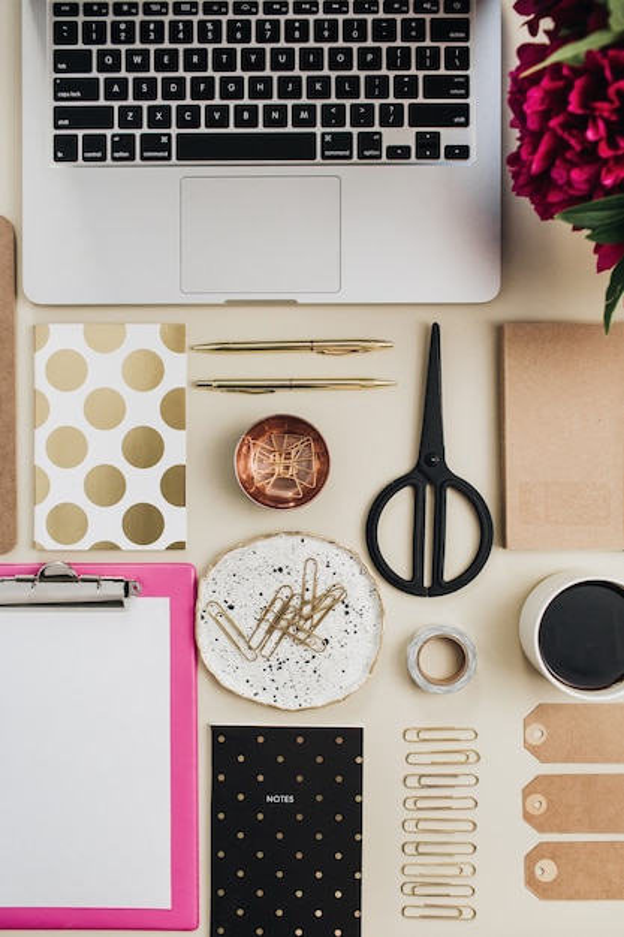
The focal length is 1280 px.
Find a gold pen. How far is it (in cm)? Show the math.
Location: (300, 346)
Edges: (192, 348), (391, 345)
Span in the image = sqrt((391 - 192)^2 + (348 - 345)^2) = 199 px
Actual span: about 13.3 cm
Depth = focal length * actual span / span in the image = 1280 * 13.3 / 199 = 85.5 cm
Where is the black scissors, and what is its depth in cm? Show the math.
Location: (439, 487)
Edges: (427, 594), (436, 322)
Span in the image = sqrt((436 - 427)^2 + (594 - 322)^2) = 272 px
Actual span: about 18.2 cm
Depth = focal length * actual span / span in the image = 1280 * 18.2 / 272 = 85.6 cm
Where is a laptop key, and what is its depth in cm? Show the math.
Location: (246, 147)
Edges: (177, 147), (314, 145)
Span in the image = sqrt((314 - 177)^2 + (147 - 145)^2) = 137 px
Actual span: about 9.0 cm
Depth = focal length * actual span / span in the image = 1280 * 9.0 / 137 = 84.1 cm
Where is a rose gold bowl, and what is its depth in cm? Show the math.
Location: (282, 461)
Edges: (237, 478), (325, 445)
Span in the image = sqrt((325 - 237)^2 + (478 - 445)^2) = 94 px
Actual span: about 6.3 cm
Depth = focal length * actual span / span in the image = 1280 * 6.3 / 94 = 85.8 cm
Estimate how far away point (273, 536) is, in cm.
86.0
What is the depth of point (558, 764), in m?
0.859
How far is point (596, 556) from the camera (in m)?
0.863
